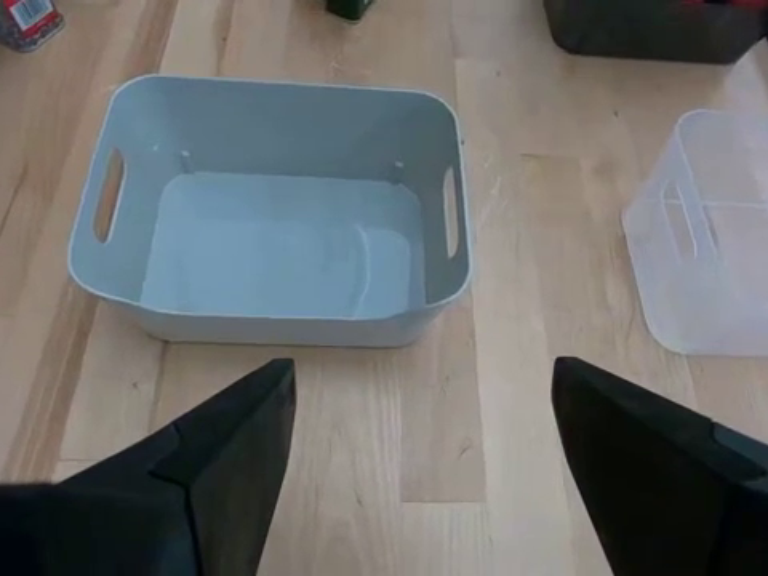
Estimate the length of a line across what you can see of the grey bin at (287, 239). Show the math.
Actual size ≈ 15.0 cm
Opposite edges: (265, 342), (278, 84)
Size in the image = √((278 - 265)² + (342 - 84)²) = 258 px
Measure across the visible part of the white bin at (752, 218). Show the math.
Actual size ≈ 15.2 cm
Opposite edges: (752, 116), (752, 356)
Size in the image = 356 - 116 = 240 px
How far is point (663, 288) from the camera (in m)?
0.332
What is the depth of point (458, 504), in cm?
28.3
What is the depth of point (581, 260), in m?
0.358
